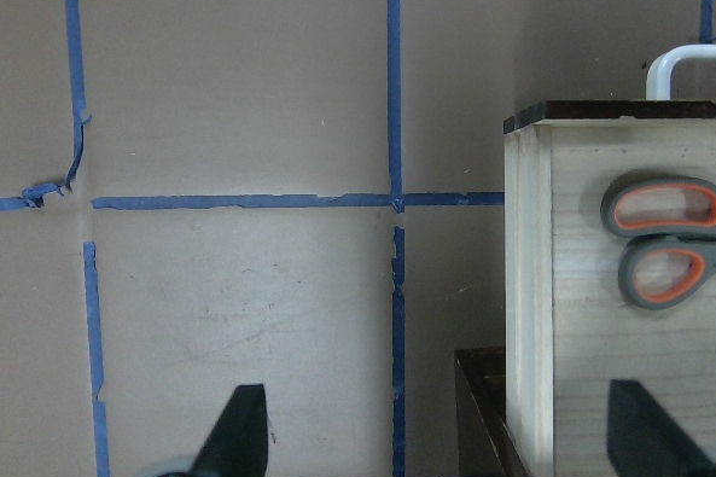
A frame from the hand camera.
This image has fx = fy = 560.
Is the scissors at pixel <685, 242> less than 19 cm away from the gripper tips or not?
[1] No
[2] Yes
1
